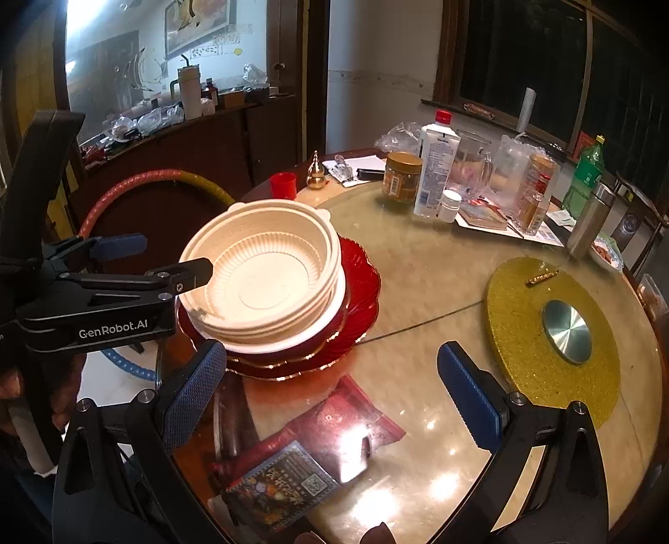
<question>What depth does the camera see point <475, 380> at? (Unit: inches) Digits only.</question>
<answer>3.1</answer>
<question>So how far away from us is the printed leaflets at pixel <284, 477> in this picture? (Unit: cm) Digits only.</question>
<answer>15.7</answer>
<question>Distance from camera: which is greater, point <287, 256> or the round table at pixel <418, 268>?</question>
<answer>round table at pixel <418, 268></answer>
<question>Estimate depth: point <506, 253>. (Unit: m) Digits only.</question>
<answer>0.411</answer>
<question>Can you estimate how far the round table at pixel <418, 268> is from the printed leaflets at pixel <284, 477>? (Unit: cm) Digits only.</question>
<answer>32.4</answer>
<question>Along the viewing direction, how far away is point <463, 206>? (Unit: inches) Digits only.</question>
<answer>17.3</answer>
